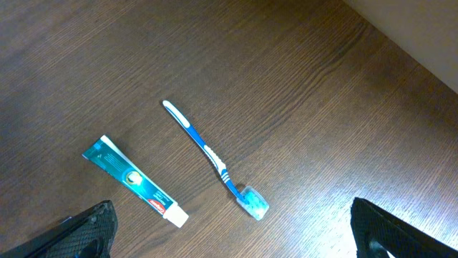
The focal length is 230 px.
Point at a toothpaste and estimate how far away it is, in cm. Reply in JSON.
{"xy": [104, 153], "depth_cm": 27.9}
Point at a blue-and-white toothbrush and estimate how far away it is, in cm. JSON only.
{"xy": [252, 201], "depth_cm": 27.3}
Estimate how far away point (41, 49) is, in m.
0.322
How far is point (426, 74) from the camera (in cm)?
34.5
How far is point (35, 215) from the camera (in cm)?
26.7
